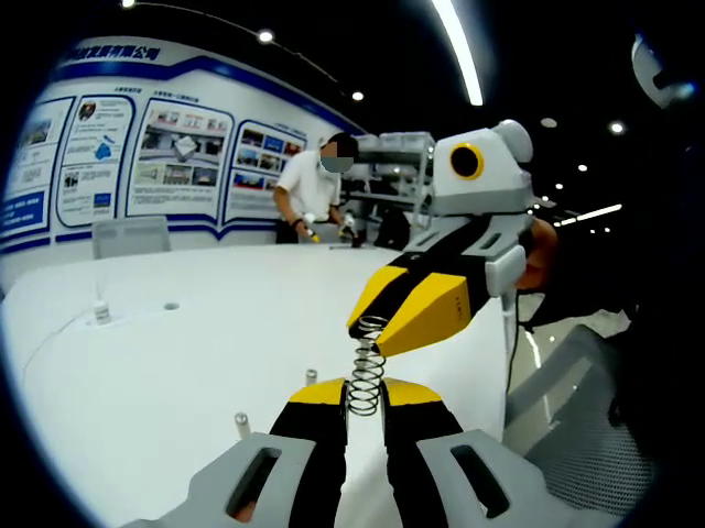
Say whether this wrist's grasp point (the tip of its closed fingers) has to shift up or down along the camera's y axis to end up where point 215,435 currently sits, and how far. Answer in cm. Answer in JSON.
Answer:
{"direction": "down", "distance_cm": 11.0}

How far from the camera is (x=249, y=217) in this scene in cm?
234.8

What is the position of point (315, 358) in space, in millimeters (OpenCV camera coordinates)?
(-67, 137, 343)

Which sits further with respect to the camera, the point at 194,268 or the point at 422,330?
the point at 194,268

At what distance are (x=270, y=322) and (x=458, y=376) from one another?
0.36 m

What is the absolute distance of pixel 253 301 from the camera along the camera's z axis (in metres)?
0.50

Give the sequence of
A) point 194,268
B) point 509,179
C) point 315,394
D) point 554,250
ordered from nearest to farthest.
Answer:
1. point 315,394
2. point 509,179
3. point 554,250
4. point 194,268

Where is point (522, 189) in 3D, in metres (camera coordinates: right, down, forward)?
(0.111, -0.055, 0.123)

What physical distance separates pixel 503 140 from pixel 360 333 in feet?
0.55

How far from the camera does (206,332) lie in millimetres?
335

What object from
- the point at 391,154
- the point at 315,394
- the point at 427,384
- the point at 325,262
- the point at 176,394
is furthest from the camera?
the point at 391,154

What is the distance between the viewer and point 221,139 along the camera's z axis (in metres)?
1.73

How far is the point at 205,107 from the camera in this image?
1.42 metres

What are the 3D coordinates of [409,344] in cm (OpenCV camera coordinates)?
(2.2, 3.2, 9.5)

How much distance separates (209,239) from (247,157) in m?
0.94

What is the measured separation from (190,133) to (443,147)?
2.33 metres

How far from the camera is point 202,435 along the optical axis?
0.15 meters

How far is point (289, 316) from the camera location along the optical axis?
0.47 m

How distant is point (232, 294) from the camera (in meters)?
0.52

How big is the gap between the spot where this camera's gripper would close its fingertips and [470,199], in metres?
0.14

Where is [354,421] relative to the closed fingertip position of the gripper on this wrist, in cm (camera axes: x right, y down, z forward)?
(-0.9, 11.6, 11.2)

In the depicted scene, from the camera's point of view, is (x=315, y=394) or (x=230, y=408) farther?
(x=230, y=408)

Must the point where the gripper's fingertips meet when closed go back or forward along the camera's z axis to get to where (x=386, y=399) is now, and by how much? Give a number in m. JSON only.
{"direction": "back", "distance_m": 0.030}

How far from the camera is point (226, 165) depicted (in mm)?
1900

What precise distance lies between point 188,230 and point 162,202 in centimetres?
40.5

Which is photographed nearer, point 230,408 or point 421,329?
point 421,329

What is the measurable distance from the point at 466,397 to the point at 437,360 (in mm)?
106
